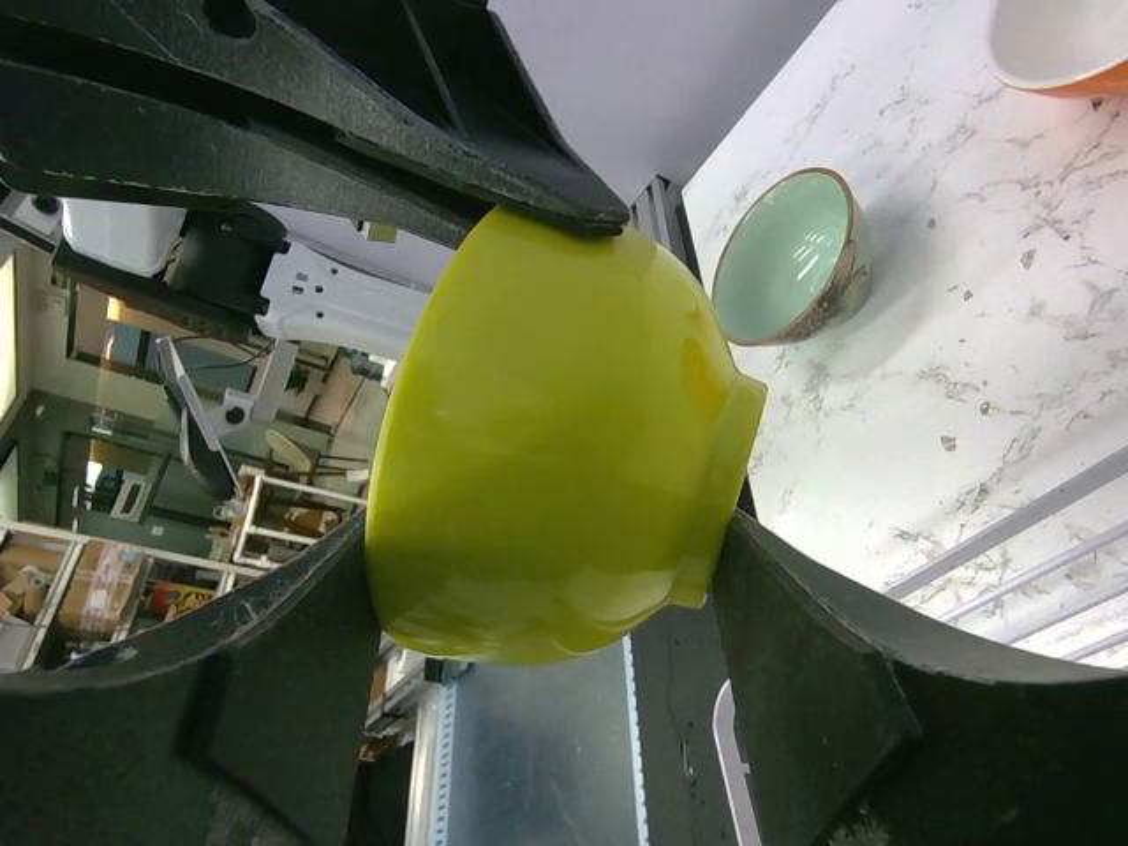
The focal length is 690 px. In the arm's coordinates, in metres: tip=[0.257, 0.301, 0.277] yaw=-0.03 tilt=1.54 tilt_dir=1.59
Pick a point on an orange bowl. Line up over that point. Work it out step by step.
Orange bowl: pixel (1054, 48)
Spot straight below the gripper: right of the image
Error right in the image ~ 0.114 m, after correcting for the viewing angle (in raw pixels, the point is left of the landing spot)
Error up in the image ~ 0.294 m
Image right, in the arm's axes = (cos(yaw), sin(yaw)) = (cos(-0.03), sin(-0.03)) = (1.000, -0.030)
Image up, in the arm's axes = (-sin(yaw), cos(yaw)) = (0.030, 1.000)
Move = error right * image right + error up * image up = 0.114 * (1.000, -0.030) + 0.294 * (0.030, 1.000) = (0.123, 0.291) m
Target = tip + move = (0.257, 0.301) + (0.123, 0.291) = (0.380, 0.592) m
Length of the move = sqrt(0.123**2 + 0.291**2) = 0.316 m
Lined up to begin with (within 0.02 m)? 0.316 >= 0.02, so no
